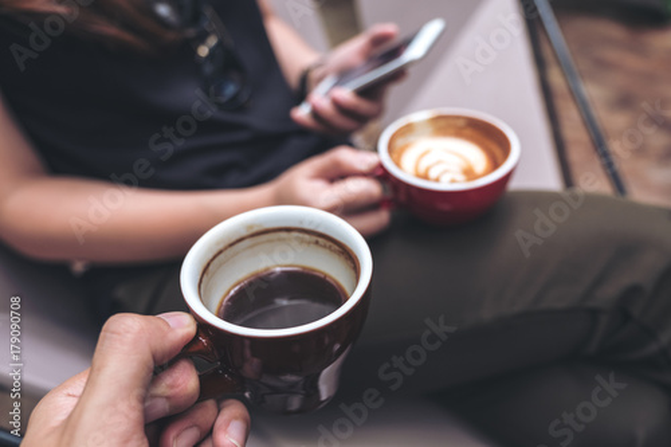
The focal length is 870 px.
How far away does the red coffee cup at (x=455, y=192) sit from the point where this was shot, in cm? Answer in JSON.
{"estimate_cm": 52.1}

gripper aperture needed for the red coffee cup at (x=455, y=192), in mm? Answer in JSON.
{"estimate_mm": 86}

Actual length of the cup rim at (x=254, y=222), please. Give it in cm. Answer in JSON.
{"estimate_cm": 9.2}

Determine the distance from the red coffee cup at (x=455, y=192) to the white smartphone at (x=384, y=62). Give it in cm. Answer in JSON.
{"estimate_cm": 18.0}

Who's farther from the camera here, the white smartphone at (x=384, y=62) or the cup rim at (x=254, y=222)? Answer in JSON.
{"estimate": "white smartphone"}

